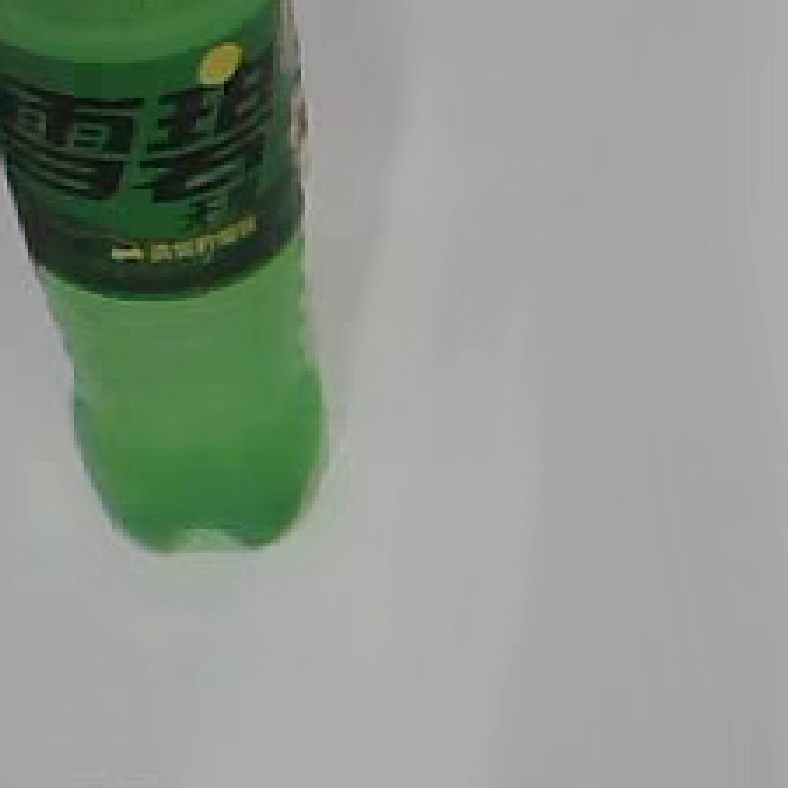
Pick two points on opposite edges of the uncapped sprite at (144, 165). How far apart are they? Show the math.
Actual span: about 5.6 cm
Endpoints: (8, 181), (304, 148)
Span in pixels = sqrt((304 - 8)^2 + (181 - 148)^2) = 298 px
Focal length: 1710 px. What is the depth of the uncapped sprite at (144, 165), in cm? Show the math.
Depth = focal length * actual span / span in pixels = 1710 * 5.6 / 298 = 32.1 cm
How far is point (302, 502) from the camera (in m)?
0.421
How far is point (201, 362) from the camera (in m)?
0.360
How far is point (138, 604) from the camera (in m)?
0.410
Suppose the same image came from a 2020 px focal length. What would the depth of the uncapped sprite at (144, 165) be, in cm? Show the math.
Depth = focal length * actual span / span in pixels = 2020 * 5.6 / 298 = 38.0 cm
